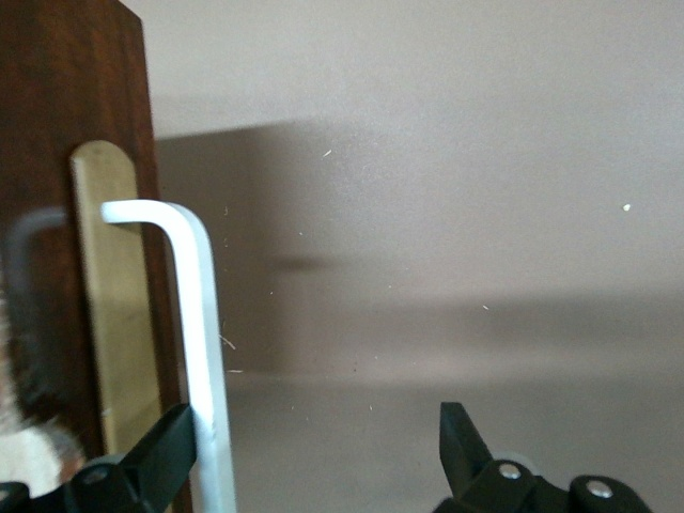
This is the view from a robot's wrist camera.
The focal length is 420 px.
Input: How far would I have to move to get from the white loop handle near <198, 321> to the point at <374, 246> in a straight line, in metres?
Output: roughly 0.155 metres
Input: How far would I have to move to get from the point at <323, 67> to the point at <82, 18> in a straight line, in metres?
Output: roughly 0.152 metres
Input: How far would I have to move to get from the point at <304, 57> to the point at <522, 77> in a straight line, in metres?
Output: roughly 0.138 metres
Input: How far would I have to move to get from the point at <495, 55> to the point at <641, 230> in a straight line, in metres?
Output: roughly 0.138 metres
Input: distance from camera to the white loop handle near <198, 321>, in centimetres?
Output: roughly 14.1 centimetres
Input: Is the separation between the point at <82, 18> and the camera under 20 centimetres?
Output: yep
